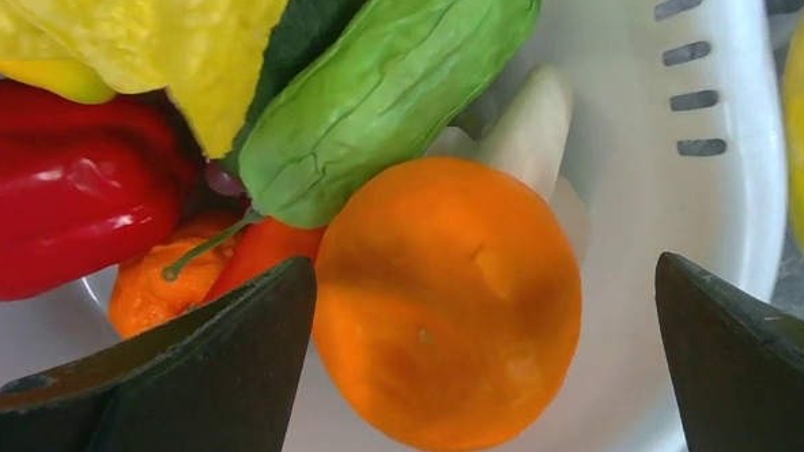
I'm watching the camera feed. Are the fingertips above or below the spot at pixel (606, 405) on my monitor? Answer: Above
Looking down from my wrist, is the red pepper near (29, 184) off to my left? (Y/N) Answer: Y
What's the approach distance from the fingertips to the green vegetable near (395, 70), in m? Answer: 0.050 m
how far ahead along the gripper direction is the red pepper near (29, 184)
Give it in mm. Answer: 39 mm
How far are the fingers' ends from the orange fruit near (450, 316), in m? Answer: 0.015 m
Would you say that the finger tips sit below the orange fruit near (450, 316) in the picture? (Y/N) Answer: N
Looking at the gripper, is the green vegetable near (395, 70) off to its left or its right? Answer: Left
